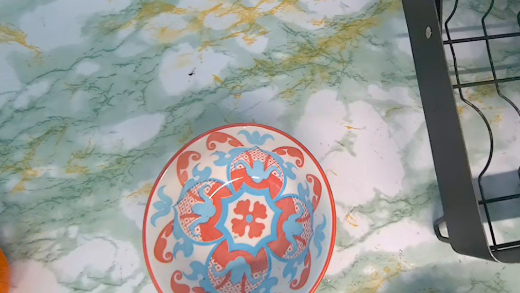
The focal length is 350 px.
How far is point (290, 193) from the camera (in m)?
0.27
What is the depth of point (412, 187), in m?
0.29
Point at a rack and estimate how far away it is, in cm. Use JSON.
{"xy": [519, 30], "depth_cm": 33.4}
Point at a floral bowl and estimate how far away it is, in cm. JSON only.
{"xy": [241, 208], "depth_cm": 27.2}
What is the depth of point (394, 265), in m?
0.28
